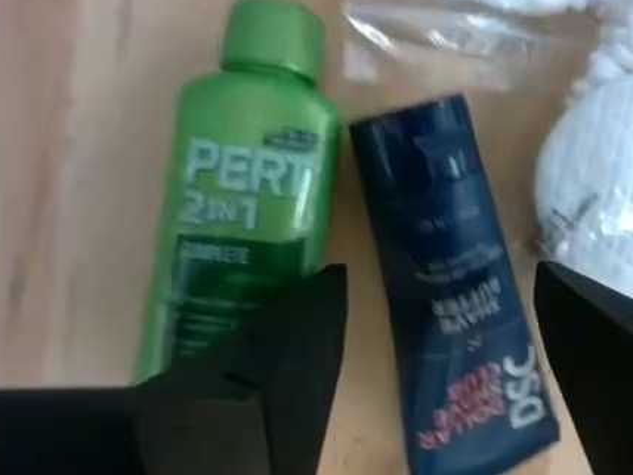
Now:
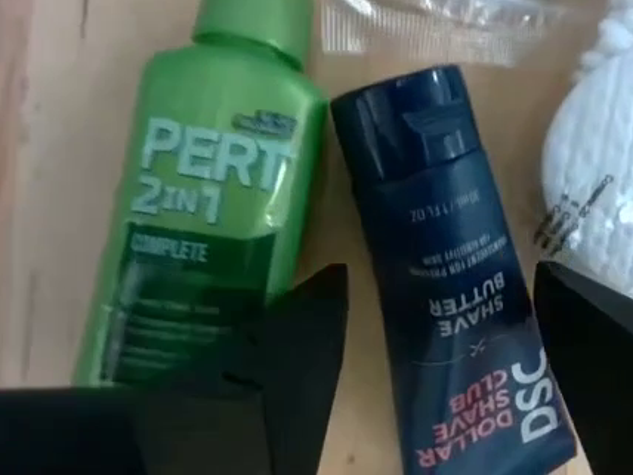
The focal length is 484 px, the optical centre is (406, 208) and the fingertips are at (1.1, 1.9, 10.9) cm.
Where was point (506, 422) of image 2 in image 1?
[498, 410]
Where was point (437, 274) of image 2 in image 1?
[441, 278]
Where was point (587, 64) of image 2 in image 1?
[577, 91]
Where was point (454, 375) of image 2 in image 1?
[453, 366]
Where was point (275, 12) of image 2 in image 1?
[294, 40]
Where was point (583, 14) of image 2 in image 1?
[575, 44]
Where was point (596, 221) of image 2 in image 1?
[582, 233]
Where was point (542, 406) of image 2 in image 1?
[530, 396]
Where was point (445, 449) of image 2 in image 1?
[445, 433]
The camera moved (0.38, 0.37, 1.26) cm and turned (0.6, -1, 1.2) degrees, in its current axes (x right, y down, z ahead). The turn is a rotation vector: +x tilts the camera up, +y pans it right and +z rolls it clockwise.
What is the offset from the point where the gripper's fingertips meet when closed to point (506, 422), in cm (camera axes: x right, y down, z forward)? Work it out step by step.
In image 1: (498, 410)
Lens distortion: small
Corrected for the turn = (498, 410) rotated by (-0.6, 1, -1.2) degrees = (512, 415)
Shift in y = 415 - 422 = -7 px, too small to triangulate
Estimated depth ≈ 10.7 cm
Right of the camera = (x - centre x) * depth / focal length = (506 - 406) * 10.7 / 484 = 2.2 cm
Down from the camera = (y - centre y) * depth / focal length = (422 - 208) * 10.7 / 484 = 4.7 cm
Offset = (right, down, depth) - fingertips = (2.2, 4.7, 10.7) - (1.1, 1.9, 10.9) = (1.1, 2.8, -0.2) cm
Would closing now pinch that exact spot? no
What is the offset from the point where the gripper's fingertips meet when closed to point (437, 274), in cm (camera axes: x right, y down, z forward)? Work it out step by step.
In image 1: (441, 278)
Lens distortion: small
Corrected for the turn = (441, 278) rotated by (-0.6, 1, -1.2) degrees = (451, 282)
Shift in x = 451 - 437 = 14 px
Pixels from centre = 451 - 406 = 45 px
Depth = (focal length * move right - pixels from centre * move ahead) / shift = (484 * 0.38 - 45 * 1.26) / 14 = (183.92 - 56.7) / 14 = 127.22 / 14 = 9.1 cm
Right of the camera = (x - centre x) * depth / focal length = (437 - 406) * 9.1 / 484 = 0.6 cm
Down from the camera = (y - centre y) * depth / focal length = (274 - 208) * 9.1 / 484 = 1.2 cm
Offset = (right, down, depth) - fingertips = (0.6, 1.2, 9.1) - (1.1, 1.9, 10.9) = (-0.5, -0.7, -1.8) cm
Would closing now pinch that exact spot? maybe
